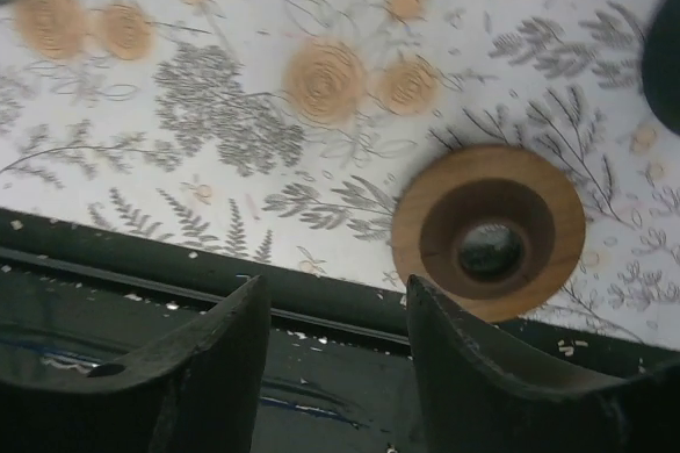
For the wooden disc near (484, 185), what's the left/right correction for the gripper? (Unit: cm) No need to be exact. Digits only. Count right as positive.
+7
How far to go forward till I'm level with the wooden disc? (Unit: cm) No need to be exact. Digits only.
8
